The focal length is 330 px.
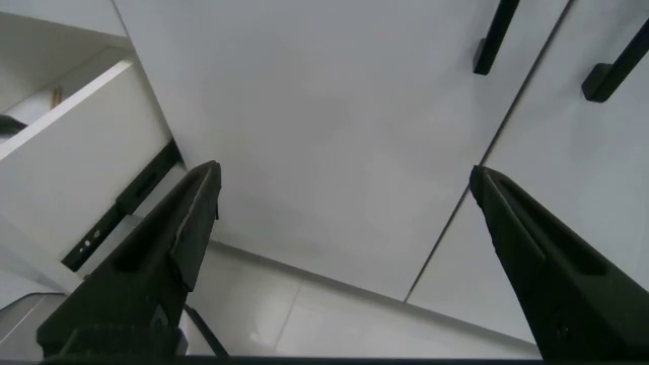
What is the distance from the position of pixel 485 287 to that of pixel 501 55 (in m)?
0.34

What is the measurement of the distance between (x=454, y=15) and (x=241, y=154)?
30.6 centimetres

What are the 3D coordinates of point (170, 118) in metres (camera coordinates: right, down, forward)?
(-0.204, -0.086, 0.439)

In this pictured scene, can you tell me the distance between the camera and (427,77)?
282 mm

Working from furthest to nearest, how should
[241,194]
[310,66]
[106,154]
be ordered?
[241,194] → [106,154] → [310,66]

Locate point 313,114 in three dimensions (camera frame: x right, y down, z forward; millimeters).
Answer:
(-11, -74, 358)

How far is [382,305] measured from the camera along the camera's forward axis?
2.225 feet

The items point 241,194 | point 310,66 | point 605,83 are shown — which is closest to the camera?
point 605,83

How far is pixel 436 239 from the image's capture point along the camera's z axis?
426 millimetres

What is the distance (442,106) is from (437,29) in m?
0.07

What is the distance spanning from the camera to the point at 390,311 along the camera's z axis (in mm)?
671

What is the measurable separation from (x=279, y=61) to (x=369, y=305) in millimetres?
534

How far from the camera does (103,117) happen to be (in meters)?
0.38

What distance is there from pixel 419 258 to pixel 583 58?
31.3 cm

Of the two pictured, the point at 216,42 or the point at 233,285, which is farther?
the point at 233,285

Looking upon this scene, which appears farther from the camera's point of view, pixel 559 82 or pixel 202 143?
pixel 202 143

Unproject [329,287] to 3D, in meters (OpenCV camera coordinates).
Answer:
(0.011, 0.226, 0.715)

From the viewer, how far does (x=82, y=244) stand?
39.7cm

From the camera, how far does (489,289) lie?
458 mm

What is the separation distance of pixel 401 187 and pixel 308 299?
409 mm

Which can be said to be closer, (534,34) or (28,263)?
(534,34)

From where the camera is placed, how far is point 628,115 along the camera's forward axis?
0.800 ft

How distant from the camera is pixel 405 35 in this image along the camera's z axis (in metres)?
0.27
